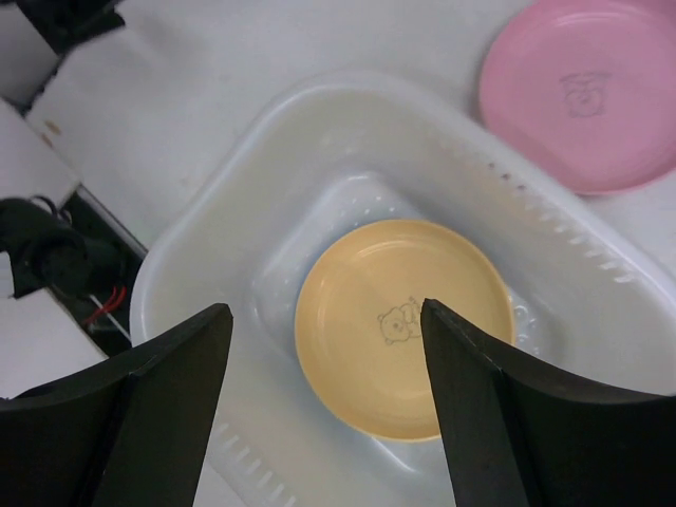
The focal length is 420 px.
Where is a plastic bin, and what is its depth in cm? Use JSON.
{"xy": [357, 148], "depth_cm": 36.9}
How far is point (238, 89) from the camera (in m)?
0.472
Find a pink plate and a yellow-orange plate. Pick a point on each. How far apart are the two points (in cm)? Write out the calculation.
Pink plate: at (578, 87), depth ≈ 39.0 cm
Yellow-orange plate: at (364, 290), depth ≈ 40.4 cm
Difference in the image plane ≈ 27.8 cm
Depth difference = 40.4 − 39.0 = 1.4 cm
Straight-line distance = √(difference in the image plane² + depth difference²) = √(27.8² + 1.4²) = 27.8 cm
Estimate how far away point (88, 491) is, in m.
0.067
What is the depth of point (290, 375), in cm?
42.6
